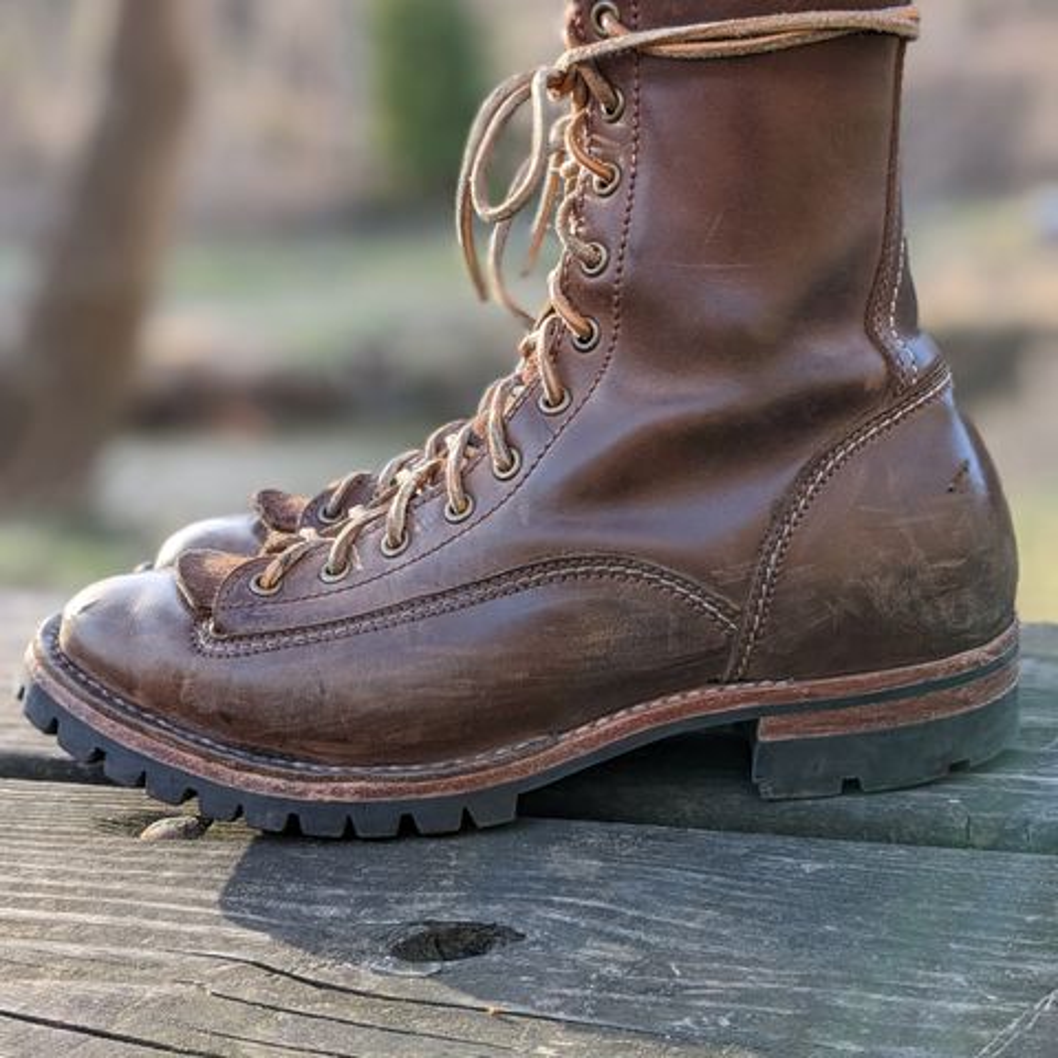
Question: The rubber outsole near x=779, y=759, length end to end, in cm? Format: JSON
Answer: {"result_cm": 30.0}

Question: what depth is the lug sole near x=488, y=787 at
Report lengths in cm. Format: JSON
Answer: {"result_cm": 81.1}

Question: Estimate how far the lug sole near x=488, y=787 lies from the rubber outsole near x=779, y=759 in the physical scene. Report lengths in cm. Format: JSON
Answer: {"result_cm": 9.0}

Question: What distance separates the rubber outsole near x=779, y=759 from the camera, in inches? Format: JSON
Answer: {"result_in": 32.3}

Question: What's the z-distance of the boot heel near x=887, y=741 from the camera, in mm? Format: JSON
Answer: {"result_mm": 823}

